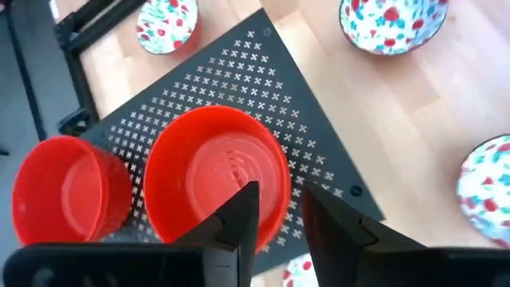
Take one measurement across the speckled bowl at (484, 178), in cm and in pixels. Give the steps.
Actual span ≈ 9.7 cm
Edges: (483, 143), (483, 234)
Span in the image = 234 - 143 = 91 px
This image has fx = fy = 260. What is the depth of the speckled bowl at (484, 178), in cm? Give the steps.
Distance = focal length * actual span / span in the image = 260 * 9.7 / 91 = 27.7 cm
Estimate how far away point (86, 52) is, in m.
0.55
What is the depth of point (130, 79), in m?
0.51
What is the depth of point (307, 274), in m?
0.35
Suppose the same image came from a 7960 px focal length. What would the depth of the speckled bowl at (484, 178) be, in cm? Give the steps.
Distance = focal length * actual span / span in the image = 7960 * 9.7 / 91 = 848.5 cm
